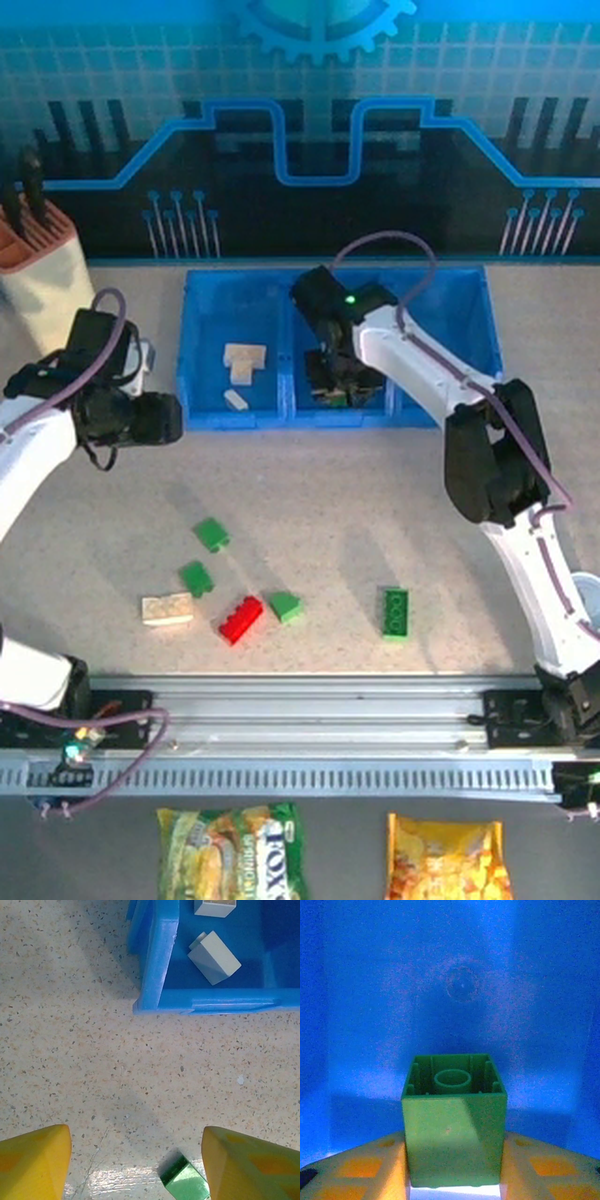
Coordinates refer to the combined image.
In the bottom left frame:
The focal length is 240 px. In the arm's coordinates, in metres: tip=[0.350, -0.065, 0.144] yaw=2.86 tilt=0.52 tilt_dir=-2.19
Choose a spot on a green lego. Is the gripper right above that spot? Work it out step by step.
Green lego: pixel (182, 1182)
Going straight down, the gripper lands at: (109, 1089)
Gap right in the picture ≈ 0.066 m
Gap up in the picture ≈ -0.085 m
Picture right, in the arm's axes = (cos(yaw), sin(yaw)) = (cos(2.86), sin(2.86)) = (-0.961, 0.278)
Picture up, in the arm's axes = (-sin(yaw), cos(yaw)) = (-0.278, -0.961)
Move = gap right · picture right + gap up · picture up = 0.066 · (-0.961, 0.278) + (-0.085) · (-0.278, -0.961) = (-0.040, 0.100) m
New position = tip + move = (0.350, -0.065) + (-0.040, 0.100) = (0.310, 0.035) m
Distance to move = √((-0.040)² + 0.100²) = 0.108 m
Lined up (within 0.02 m)? 0.108 ≥ 0.02, so no
